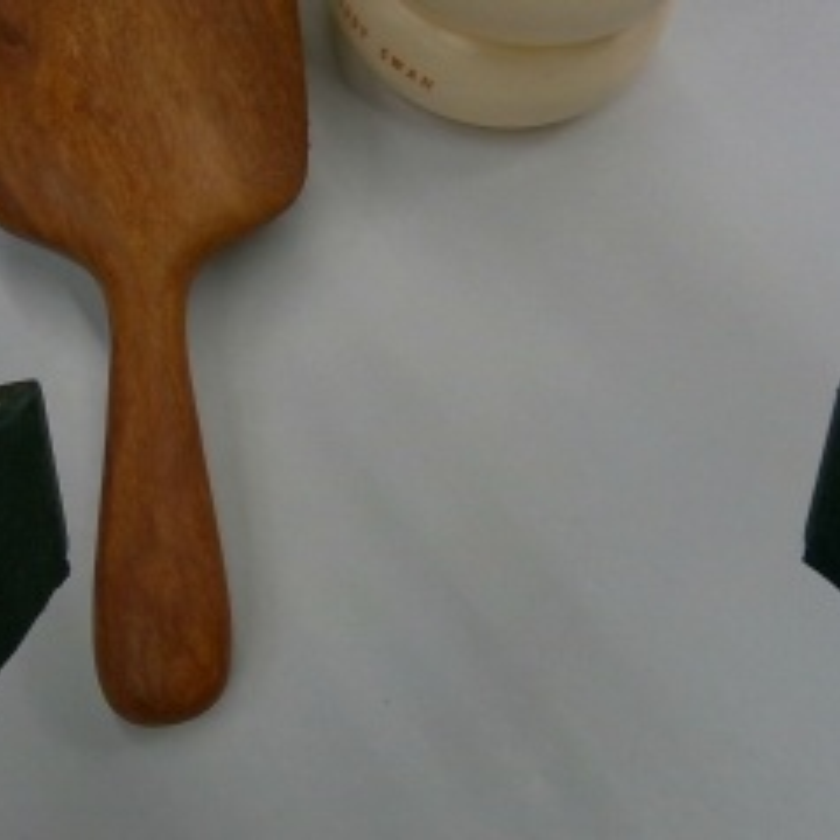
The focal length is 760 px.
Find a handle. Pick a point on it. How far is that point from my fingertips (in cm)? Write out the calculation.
Where the fingertips would meet: at (440, 464), depth ≈ 11.2 cm
Handle: at (162, 617), depth ≈ 16.6 cm
Forward = object depth - fingertip depth = 16.6 - 11.2 = 5.4 cm
Right of the fingertips ≈ -5.6 cm
Down from the fingertips ≈ 3.7 cm
Total distance = √(forward² + right² + down²) = √(5.4² + (-5.6)² + 3.7²) = 8.6 cm
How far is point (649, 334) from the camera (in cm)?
21.8
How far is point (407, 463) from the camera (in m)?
0.200
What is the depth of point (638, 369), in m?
0.214
